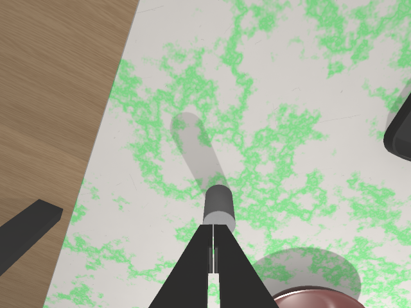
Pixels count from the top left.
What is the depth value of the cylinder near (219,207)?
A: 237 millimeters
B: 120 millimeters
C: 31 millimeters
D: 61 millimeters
A
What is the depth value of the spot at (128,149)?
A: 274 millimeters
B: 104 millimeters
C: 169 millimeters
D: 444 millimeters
A
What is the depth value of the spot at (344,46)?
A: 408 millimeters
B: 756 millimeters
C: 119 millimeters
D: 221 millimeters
D
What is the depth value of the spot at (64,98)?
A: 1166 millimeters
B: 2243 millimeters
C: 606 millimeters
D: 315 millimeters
A
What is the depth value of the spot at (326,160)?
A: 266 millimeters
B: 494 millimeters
A
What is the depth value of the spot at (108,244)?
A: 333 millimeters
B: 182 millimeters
A
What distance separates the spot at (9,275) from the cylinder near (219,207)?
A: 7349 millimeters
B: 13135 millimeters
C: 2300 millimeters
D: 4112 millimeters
C
